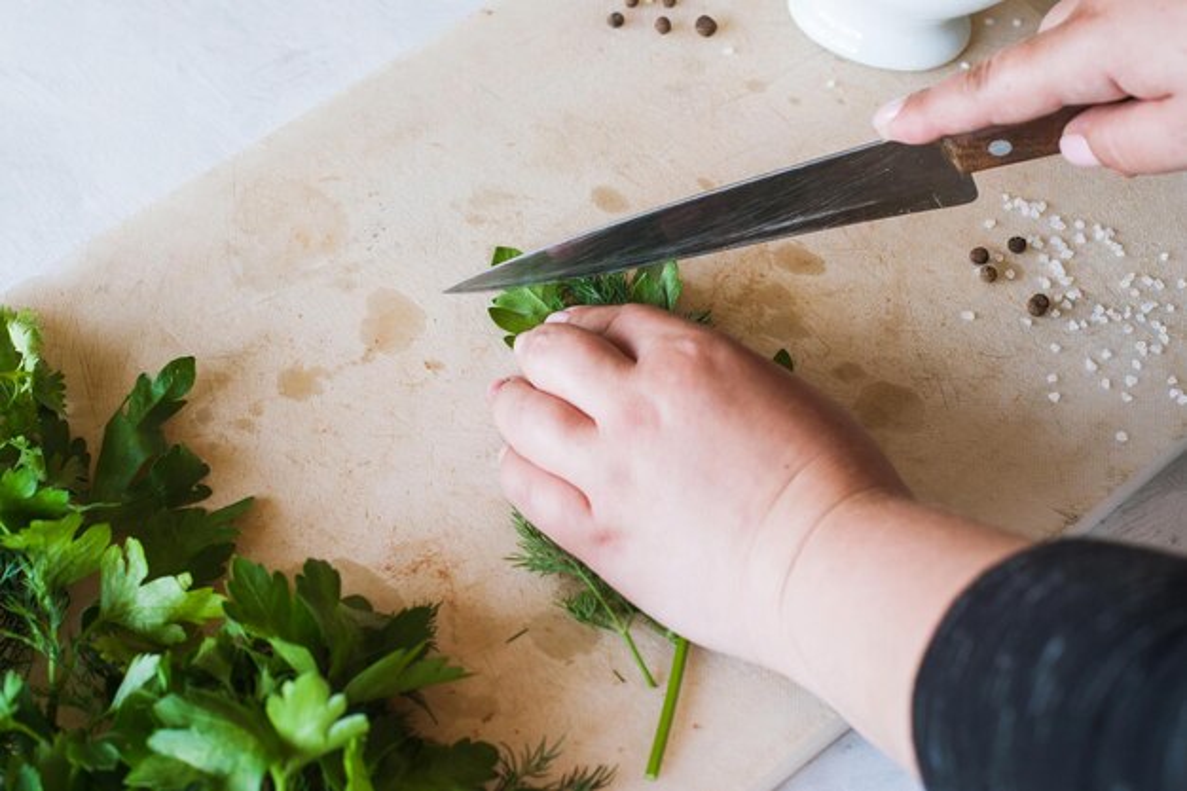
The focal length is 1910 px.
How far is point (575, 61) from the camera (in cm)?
75.0
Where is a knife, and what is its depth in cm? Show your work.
Location: (787, 205)
Edge pixels: (452, 291), (1077, 109)
Size in pixels = √((1077 − 452)² + (291 − 109)²) = 651 px
True size ≈ 22.5 cm
Distance = focal length × true size / size in pixels = 1910 × 22.5 / 651 = 66.0 cm
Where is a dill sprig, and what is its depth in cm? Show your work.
Location: (588, 585)
Edge pixels: (512, 520), (655, 680)
Size in pixels = √((655 − 512)² + (680 − 520)²) = 215 px
True size ≈ 7.0 cm
Distance = focal length × true size / size in pixels = 1910 × 7.0 / 215 = 62.2 cm
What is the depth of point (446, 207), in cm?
71.1
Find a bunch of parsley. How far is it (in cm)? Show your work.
Location: (529, 535)
Edge pixels: (583, 277), (651, 778)
Size in pixels = √((651 − 583)² + (778 − 277)²) = 506 px
True size ≈ 17.7 cm
Distance = focal length × true size / size in pixels = 1910 × 17.7 / 506 = 66.8 cm
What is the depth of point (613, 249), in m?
0.659
